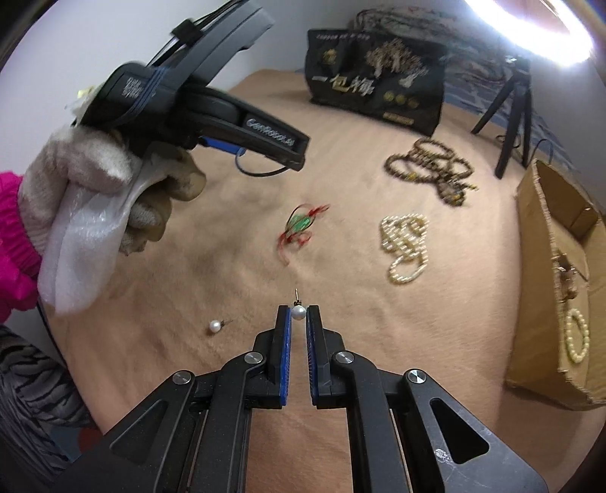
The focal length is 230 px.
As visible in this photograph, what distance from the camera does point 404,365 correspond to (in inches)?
5.26

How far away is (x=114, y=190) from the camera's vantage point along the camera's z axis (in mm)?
91

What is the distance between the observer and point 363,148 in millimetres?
269

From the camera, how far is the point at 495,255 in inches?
6.52

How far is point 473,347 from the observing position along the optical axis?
12.8 centimetres

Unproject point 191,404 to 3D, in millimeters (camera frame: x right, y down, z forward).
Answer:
(-33, 48, 56)

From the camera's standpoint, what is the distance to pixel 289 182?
24.2 centimetres

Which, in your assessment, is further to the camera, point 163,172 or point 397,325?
point 397,325

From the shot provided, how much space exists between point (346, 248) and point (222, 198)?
144mm

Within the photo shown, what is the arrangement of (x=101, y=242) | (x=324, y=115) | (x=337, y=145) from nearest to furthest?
(x=101, y=242)
(x=337, y=145)
(x=324, y=115)

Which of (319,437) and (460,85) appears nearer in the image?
(319,437)

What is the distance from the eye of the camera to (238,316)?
6.66 inches

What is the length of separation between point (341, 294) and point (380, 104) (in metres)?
0.304

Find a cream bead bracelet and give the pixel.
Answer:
(577, 336)

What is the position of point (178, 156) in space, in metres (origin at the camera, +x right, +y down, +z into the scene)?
(-0.073, -0.058, 0.120)

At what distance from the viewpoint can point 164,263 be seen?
20.5 cm

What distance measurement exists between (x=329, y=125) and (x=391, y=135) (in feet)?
0.305

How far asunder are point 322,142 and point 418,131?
0.520ft
